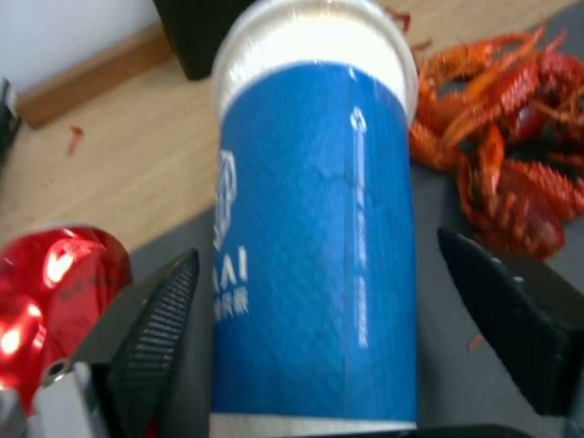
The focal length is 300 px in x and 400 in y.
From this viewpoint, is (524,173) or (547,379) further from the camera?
(524,173)

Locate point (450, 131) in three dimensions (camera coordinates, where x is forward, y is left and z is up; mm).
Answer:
(165, -89, 37)

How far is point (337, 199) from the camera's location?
9.4cm

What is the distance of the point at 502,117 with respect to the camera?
156 millimetres

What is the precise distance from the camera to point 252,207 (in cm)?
10.1

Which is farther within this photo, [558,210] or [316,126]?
[558,210]

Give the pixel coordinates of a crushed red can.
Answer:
(55, 286)

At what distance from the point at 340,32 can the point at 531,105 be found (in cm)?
11.9

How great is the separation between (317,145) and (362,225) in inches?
0.97

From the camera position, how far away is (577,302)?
0.240 feet

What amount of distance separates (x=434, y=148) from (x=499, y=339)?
100 millimetres

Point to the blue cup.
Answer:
(317, 183)

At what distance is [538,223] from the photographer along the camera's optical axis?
0.430 ft

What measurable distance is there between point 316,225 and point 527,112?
0.139 meters

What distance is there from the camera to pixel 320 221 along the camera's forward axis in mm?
92

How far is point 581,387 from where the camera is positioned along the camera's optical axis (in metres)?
0.067

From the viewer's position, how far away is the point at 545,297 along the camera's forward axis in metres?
0.076

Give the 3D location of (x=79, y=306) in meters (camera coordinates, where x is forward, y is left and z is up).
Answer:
(0.127, 0.092, -0.028)
